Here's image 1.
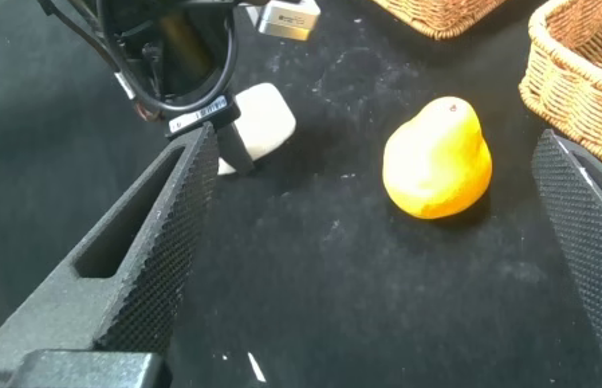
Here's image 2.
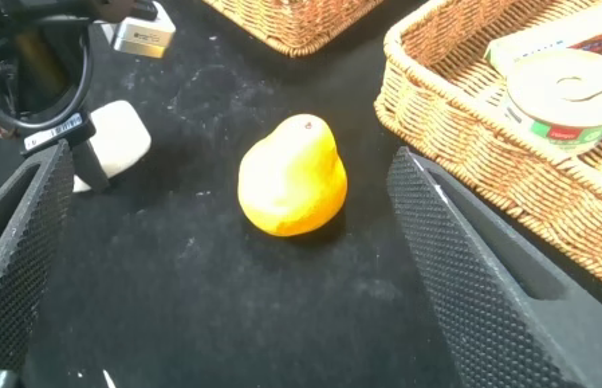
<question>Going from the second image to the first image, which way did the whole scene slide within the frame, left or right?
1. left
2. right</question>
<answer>2</answer>
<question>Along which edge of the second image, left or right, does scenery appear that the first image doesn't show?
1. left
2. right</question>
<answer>2</answer>
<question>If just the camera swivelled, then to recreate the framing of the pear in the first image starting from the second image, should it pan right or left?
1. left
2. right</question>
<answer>1</answer>
